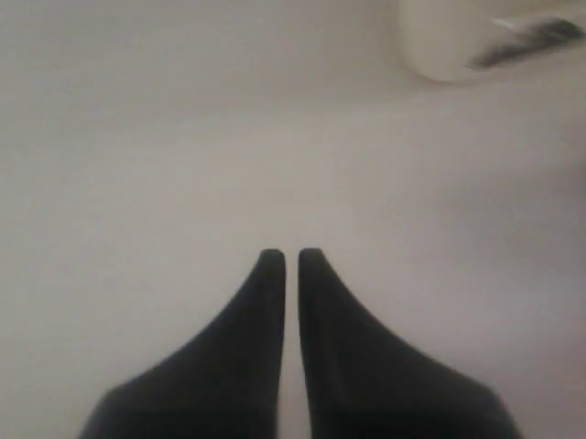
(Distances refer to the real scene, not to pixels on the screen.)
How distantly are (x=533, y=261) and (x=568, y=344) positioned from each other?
59 millimetres

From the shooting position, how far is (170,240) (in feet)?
1.357

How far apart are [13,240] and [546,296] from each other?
480 millimetres

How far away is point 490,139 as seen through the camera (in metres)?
0.369

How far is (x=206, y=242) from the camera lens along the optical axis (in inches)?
15.87

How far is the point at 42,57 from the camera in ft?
1.819

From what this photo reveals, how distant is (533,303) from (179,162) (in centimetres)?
32.5

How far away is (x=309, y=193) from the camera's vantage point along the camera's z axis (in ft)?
1.294

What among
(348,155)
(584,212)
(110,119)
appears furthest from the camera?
(110,119)

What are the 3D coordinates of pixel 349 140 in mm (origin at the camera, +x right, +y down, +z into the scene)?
(52, -53, 403)

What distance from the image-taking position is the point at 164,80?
1.605ft

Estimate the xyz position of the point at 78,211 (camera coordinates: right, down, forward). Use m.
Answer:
(-0.212, 0.013, 0.451)

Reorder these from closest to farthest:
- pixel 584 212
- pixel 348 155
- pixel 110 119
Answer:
pixel 584 212 → pixel 348 155 → pixel 110 119

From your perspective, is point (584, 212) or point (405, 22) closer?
point (584, 212)

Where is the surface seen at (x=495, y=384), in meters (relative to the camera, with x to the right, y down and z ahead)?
(0.140, 0.128, 0.313)

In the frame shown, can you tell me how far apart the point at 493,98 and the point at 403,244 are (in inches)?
5.75

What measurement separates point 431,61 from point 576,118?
12.6 centimetres

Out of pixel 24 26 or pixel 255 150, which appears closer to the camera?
pixel 255 150

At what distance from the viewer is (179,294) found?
1.288 feet

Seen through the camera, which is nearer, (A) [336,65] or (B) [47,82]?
(A) [336,65]

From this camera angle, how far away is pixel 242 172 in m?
0.420

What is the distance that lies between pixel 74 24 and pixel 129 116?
0.526ft

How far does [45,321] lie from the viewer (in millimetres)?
417
